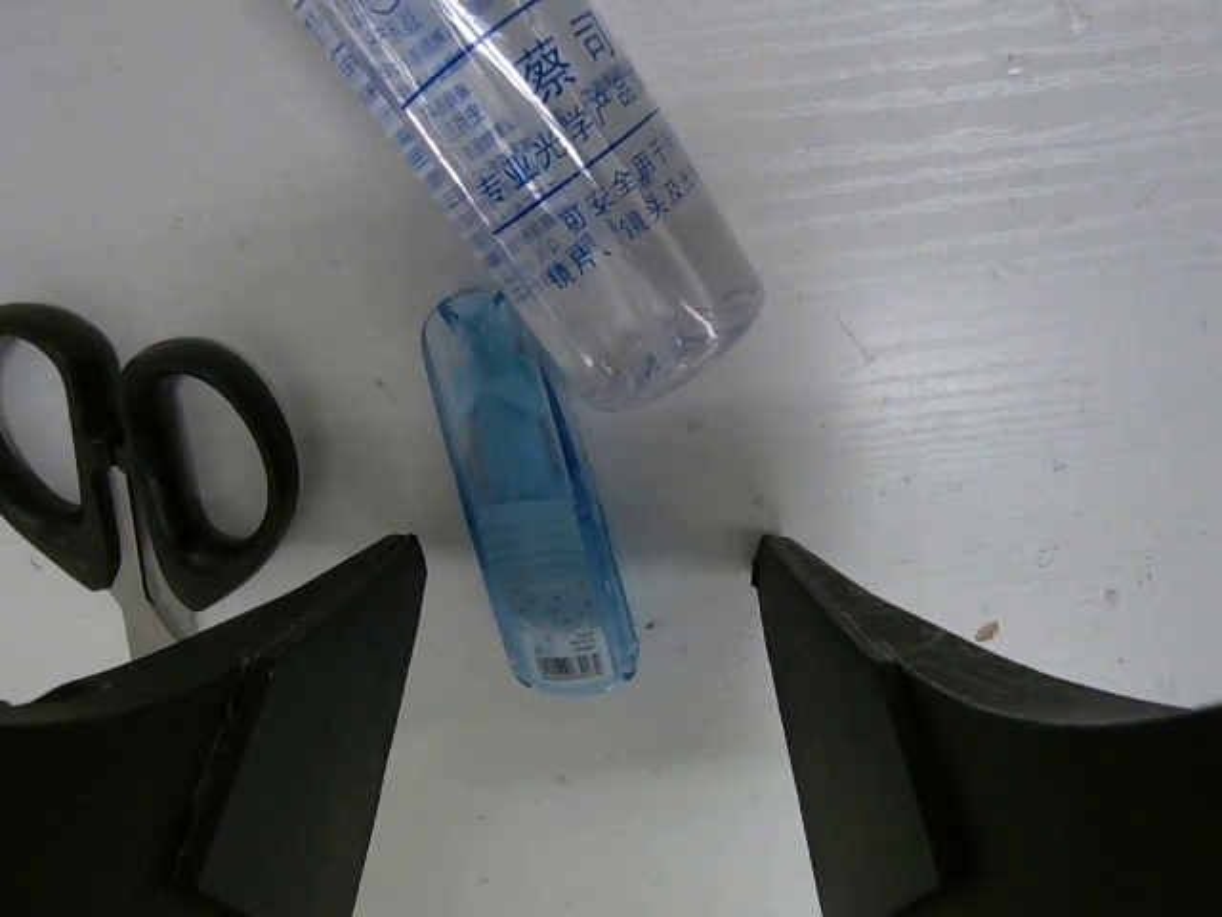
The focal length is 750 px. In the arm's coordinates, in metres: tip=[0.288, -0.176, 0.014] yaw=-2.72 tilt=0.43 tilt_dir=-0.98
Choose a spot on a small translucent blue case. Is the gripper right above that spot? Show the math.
Small translucent blue case: pixel (520, 463)
Where the gripper would land: (587, 550)
Error right in the image ~ -0.010 m
Error up in the image ~ 0.025 m
Image right, in the arm's axes = (cos(yaw), sin(yaw)) = (cos(-2.72), sin(-2.72)) = (-0.912, -0.409)
Image up, in the arm's axes = (-sin(yaw), cos(yaw)) = (0.409, -0.912)
Move = error right * image right + error up * image up = -0.010 * (-0.912, -0.409) + 0.025 * (0.409, -0.912) = (0.019, -0.019) m
Goal = tip + move = (0.288, -0.176) + (0.019, -0.019) = (0.307, -0.195) m
Distance to move = sqrt(0.019**2 + (-0.019)**2) = 0.027 m
Lined up (within 0.02 m)? 0.027 >= 0.02, so no
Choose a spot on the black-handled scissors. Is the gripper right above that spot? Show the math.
Black-handled scissors: pixel (138, 505)
Where the gripper would land: (587, 550)
Error right in the image ~ -0.091 m
Error up in the image ~ 0.009 m
Image right, in the arm's axes = (cos(yaw), sin(yaw)) = (cos(-2.72), sin(-2.72)) = (-0.912, -0.409)
Image up, in the arm's axes = (-sin(yaw), cos(yaw)) = (0.409, -0.912)
Move = error right * image right + error up * image up = -0.091 * (-0.912, -0.409) + 0.009 * (0.409, -0.912) = (0.087, 0.029) m
Goal = tip + move = (0.288, -0.176) + (0.087, 0.029) = (0.375, -0.147) m
Distance to move = sqrt(0.087**2 + 0.029**2) = 0.092 m
Lined up (within 0.02 m)? 0.092 >= 0.02, so no
